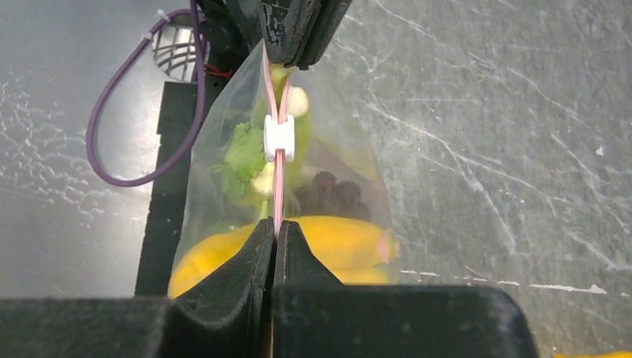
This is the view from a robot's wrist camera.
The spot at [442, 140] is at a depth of 52 cm.
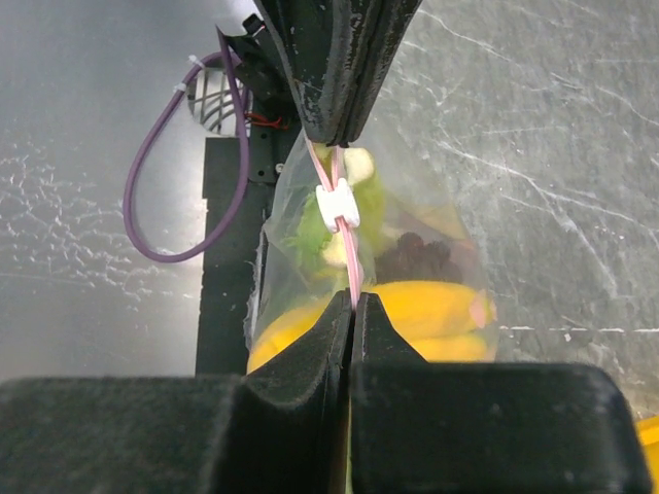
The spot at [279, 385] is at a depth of 7 cm.
